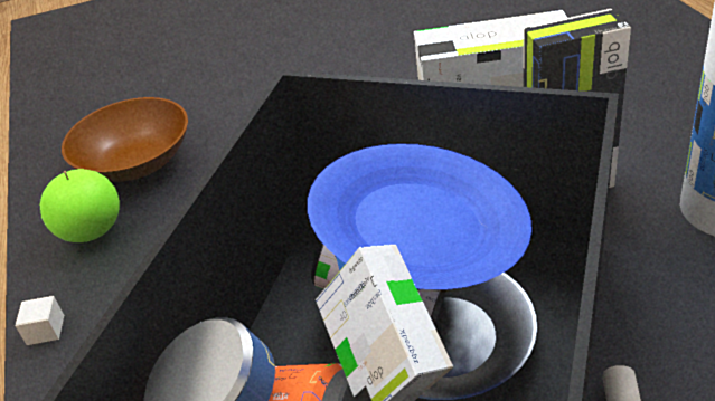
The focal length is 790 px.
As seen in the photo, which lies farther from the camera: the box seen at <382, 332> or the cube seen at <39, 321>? The cube.
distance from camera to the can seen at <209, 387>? 49.7 cm.
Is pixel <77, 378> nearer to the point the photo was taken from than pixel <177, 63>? Yep.
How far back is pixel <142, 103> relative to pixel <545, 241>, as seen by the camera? 21.5 cm.
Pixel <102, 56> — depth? 114.8 cm.
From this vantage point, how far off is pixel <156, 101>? 95.6 cm.
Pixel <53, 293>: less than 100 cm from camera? Yep.
